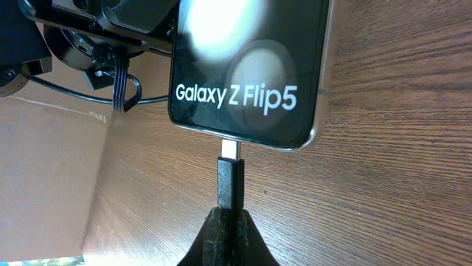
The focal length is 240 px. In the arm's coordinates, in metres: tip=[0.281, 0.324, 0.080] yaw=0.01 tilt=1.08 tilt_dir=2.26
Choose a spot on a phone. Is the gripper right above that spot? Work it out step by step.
Phone: at (247, 67)
Going straight down, the gripper lands at: (343, 217)
Error right in the picture ≈ 0.028 m, after correcting for the viewing angle (in raw pixels, the point is left of the landing spot)
Error up in the picture ≈ 0.049 m
Picture right, in the arm's axes = (cos(yaw), sin(yaw)) = (cos(0.01), sin(0.01)) = (1.000, 0.010)
Picture up, in the arm's axes = (-sin(yaw), cos(yaw)) = (-0.010, 1.000)
Move = error right × picture right + error up × picture up = 0.028 × (1.000, 0.010) + 0.049 × (-0.010, 1.000) = (0.028, 0.049) m
Target = tip + move = (0.281, 0.324) + (0.028, 0.049) = (0.309, 0.373) m
Length of the move = √(0.028² + 0.049²) = 0.056 m
Lined up (within 0.02 m)? 0.056 ≥ 0.02, so no
